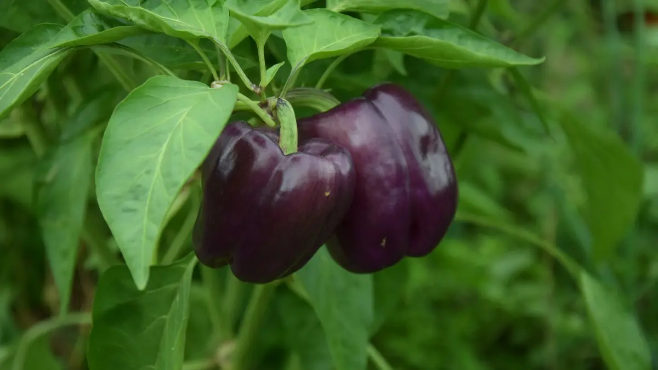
Compared with the green leaf at pixel column 155, row 159, is the glossy purple pepper at pixel column 389, row 177 farther from the camera? Answer yes or no.
Answer: yes
Tell me the distance from the viewpoint to the large green leaf at pixel column 69, row 190. [centimetres] Number only.
Answer: 59
Find the depth of the spot at column 409, row 129. [centimetres] Number only.
Answer: 52
30cm — is the pepper stem at pixel column 286, row 126 closer than that to the camera? Answer yes or no.
Answer: no
Has the spot at column 240, row 245 got more than 30cm of space between it and the camera? Answer yes or no.
Answer: yes
please estimate depth for the spot at column 59, row 193
[centimetres] Number only.
Answer: 60
Along the viewing direction, how far away is the spot at column 73, row 145 (centimetres)? Number only.
Answer: 60
